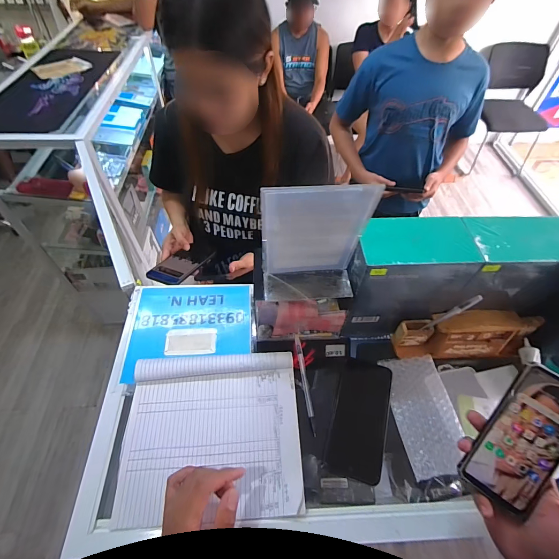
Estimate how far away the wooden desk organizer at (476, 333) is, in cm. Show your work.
Edges: (392, 334), (531, 333)
Actual size parallel to the image plane ≈ 23.1 cm
Size in the image = sqrt((531 - 392)^2 + (334 - 333)^2) = 139 px
Focal length ≈ 310 px
Depth = focal length * actual size / size in the image = 310 * 23.1 / 139 = 51.5 cm
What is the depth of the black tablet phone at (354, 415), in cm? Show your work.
Edges: (368, 363), (351, 479)
Actual size parallel to the image plane ≈ 17.7 cm
Size in the image = sqrt((368 - 351)^2 + (479 - 363)^2) = 117 px
Depth = focal length * actual size / size in the image = 310 * 17.7 / 117 = 46.9 cm
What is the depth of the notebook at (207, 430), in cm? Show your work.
Edges: (122, 443), (300, 443)
Actual size parallel to the image plane ≈ 25.6 cm
Size in the image = 300 - 122 = 178 px
Depth = focal length * actual size / size in the image = 310 * 25.6 / 178 = 44.6 cm
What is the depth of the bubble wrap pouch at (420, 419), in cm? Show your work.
Edges: (404, 359), (445, 475)
Actual size parallel to the image plane ≈ 18.8 cm
Size in the image = sqrt((445 - 404)^2 + (475 - 359)^2) = 123 px
Depth = focal length * actual size / size in the image = 310 * 18.8 / 123 = 47.4 cm
